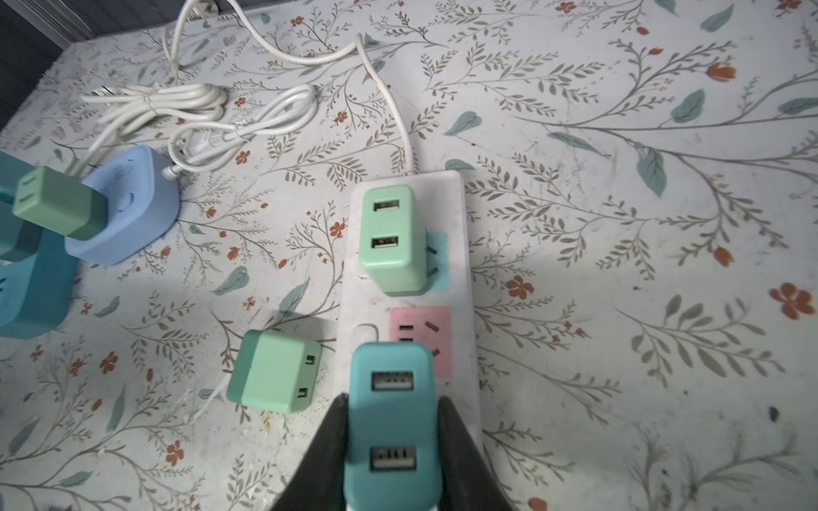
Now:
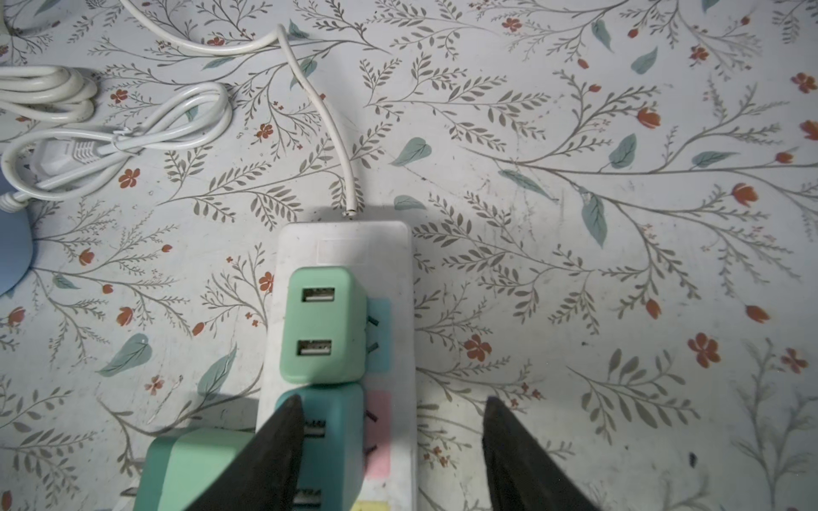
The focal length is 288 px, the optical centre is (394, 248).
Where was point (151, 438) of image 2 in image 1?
[244, 336]
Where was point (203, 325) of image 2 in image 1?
[286, 261]
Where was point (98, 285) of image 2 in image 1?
[217, 231]
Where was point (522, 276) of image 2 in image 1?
[569, 224]
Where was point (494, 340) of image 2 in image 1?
[537, 281]
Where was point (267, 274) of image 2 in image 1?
[336, 223]
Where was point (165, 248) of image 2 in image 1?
[263, 205]
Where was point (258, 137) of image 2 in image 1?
[336, 122]
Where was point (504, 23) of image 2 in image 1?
[557, 7]
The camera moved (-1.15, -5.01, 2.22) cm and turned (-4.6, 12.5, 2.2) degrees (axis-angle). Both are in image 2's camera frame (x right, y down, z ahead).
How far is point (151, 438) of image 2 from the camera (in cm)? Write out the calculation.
In image 1: (244, 336)
Lens distortion: small, but non-square pixels can throw off triangulation
Depth: about 16.8 cm
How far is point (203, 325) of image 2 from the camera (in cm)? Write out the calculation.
In image 1: (286, 261)
Lens distortion: small
Without the rotation = (286, 261) rotated by (4.6, -12.5, -2.2) degrees = (207, 244)
Disparity in y = 244 - 325 = -81 px
Pixels from centre = 244 - 248 = -4 px
Depth = (focal length * move down - pixels from centre * move ahead) / disparity = (288 * (-5.01) - (-4) * 2.22) / (-81) = (-1442.88 - (-8.88)) / (-81) = -1434 / (-81) = 17.7 cm
